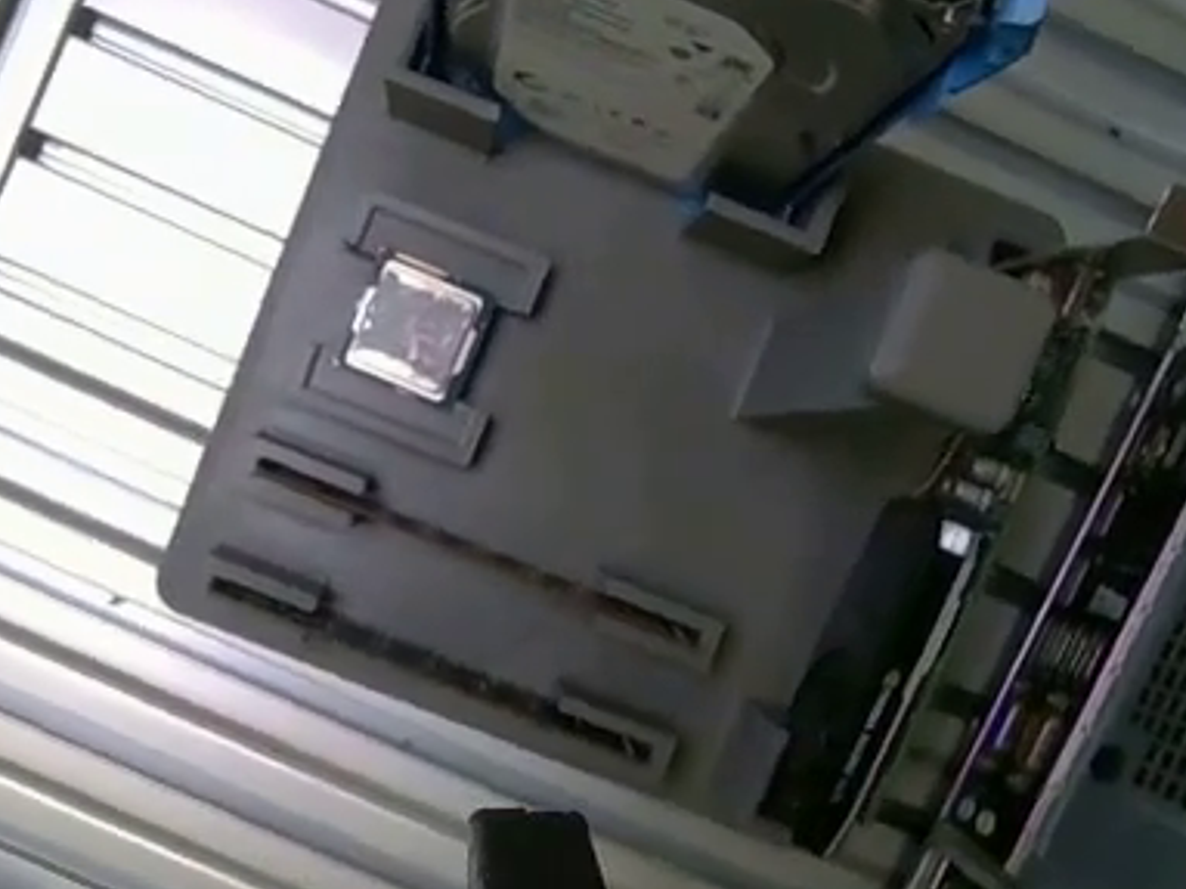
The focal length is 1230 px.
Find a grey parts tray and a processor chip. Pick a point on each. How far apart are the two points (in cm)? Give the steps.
Grey parts tray: pixel (484, 494), depth ≈ 36.5 cm
Processor chip: pixel (416, 329), depth ≈ 35.2 cm
Offset across the image ≈ 5.1 cm
Depth offset = 36.5 - 35.2 = 1.3 cm
Straight-line distance = √(offset across the image² + depth offset²) = √(5.1² + 1.3²) = 5.3 cm
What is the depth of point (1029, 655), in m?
0.361
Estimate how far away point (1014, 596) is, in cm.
37.7
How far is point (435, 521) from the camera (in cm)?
36.5
